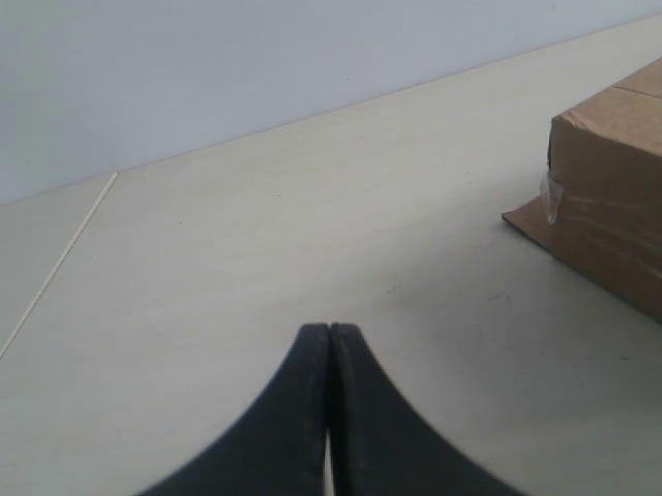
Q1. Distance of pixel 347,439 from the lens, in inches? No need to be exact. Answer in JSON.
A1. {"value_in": 3}

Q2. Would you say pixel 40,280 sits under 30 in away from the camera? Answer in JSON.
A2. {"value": true}

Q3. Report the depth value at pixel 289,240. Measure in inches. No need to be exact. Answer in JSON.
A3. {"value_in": 18}

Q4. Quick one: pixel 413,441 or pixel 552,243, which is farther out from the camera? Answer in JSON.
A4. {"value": "pixel 552,243"}

